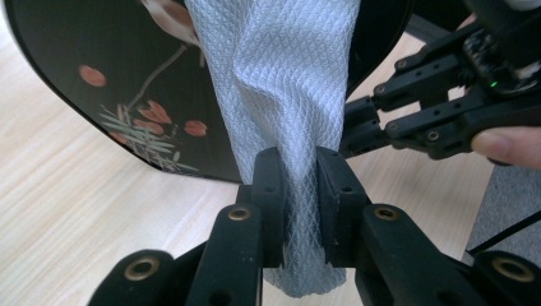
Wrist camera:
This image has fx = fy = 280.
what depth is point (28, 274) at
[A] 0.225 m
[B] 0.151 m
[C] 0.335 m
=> A
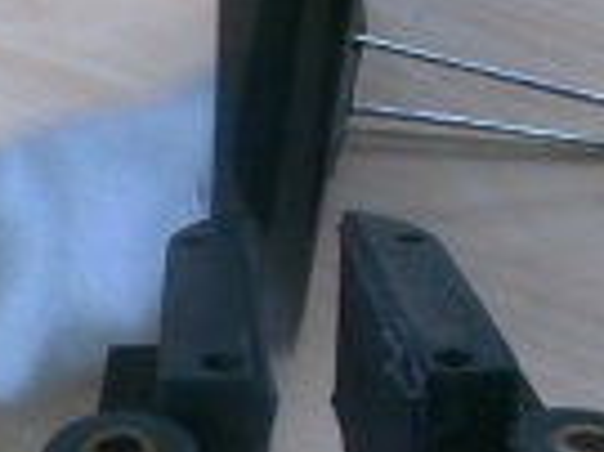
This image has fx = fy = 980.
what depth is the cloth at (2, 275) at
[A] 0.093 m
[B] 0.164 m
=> B
